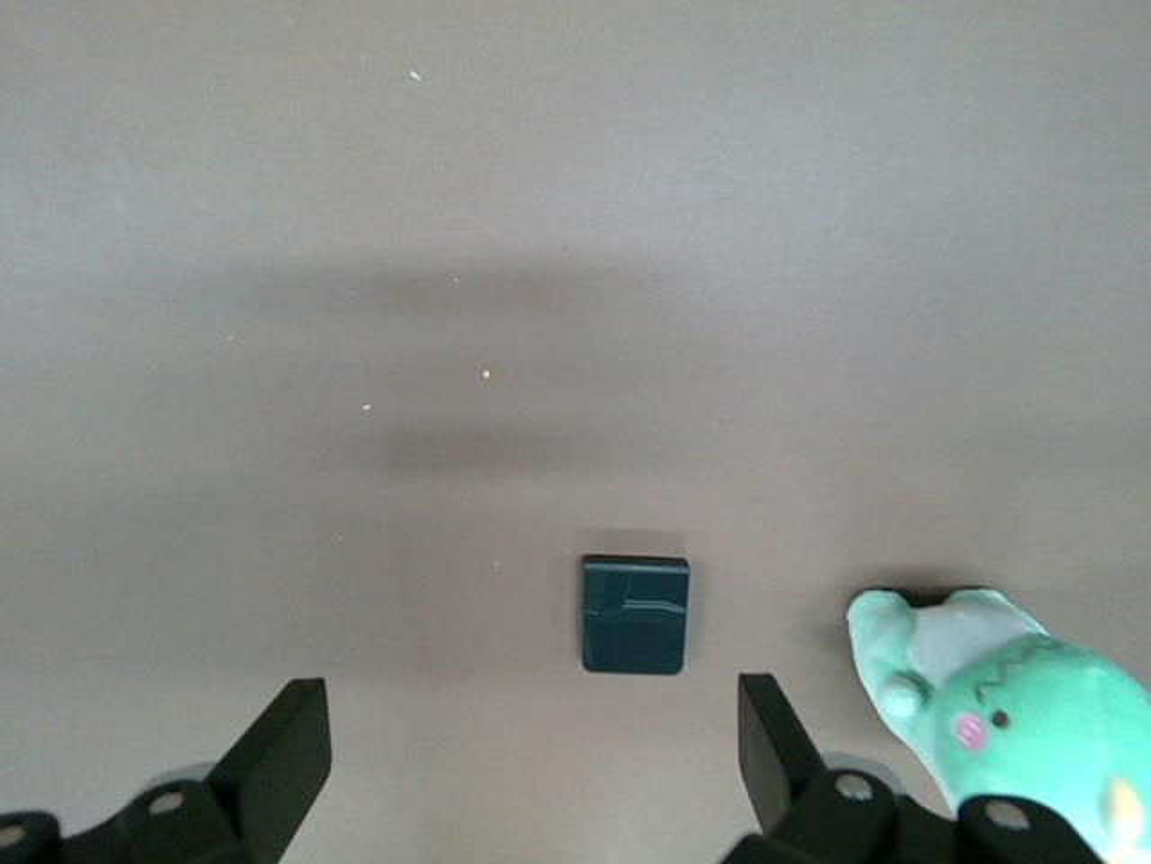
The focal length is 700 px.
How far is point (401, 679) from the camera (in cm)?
51.3
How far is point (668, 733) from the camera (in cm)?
51.4
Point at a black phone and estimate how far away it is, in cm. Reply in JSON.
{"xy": [633, 616], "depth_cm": 47.4}
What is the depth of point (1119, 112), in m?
0.385
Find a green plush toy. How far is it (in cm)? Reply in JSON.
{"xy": [1006, 711], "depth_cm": 32.3}
